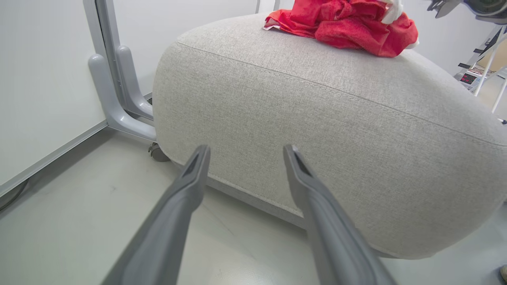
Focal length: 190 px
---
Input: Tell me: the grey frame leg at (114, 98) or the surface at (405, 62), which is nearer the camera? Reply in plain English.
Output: Between the grey frame leg at (114, 98) and the surface at (405, 62), the one more in the foreground is the surface at (405, 62).
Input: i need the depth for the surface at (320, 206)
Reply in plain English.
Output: The depth at the surface at (320, 206) is 62 millimeters.
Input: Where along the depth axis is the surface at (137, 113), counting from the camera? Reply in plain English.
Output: The depth at the surface at (137, 113) is 572 millimeters.
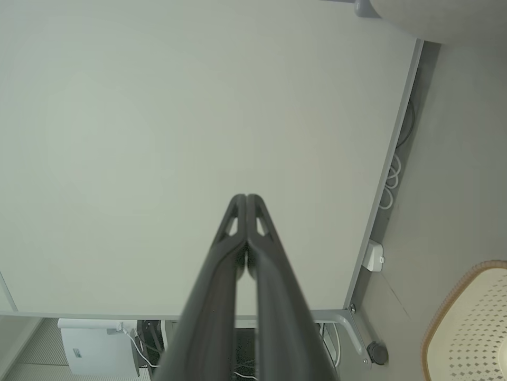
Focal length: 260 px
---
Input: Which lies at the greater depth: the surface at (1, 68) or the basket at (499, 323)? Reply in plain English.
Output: Comparing the basket at (499, 323) and the surface at (1, 68), the more distant object is the surface at (1, 68).
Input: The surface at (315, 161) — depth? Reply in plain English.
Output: The surface at (315, 161) appears at a camera distance of 699 millimeters.
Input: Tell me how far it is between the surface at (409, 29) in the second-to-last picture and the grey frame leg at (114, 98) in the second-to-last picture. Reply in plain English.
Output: The estimated distance from the grey frame leg at (114, 98) in the second-to-last picture to the surface at (409, 29) in the second-to-last picture is 636 millimeters.
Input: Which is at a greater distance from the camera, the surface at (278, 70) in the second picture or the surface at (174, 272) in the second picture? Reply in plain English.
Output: Between the surface at (278, 70) in the second picture and the surface at (174, 272) in the second picture, the more distant from the lens is the surface at (174, 272) in the second picture.
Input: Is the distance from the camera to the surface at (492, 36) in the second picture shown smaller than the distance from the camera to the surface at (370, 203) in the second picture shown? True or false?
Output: True
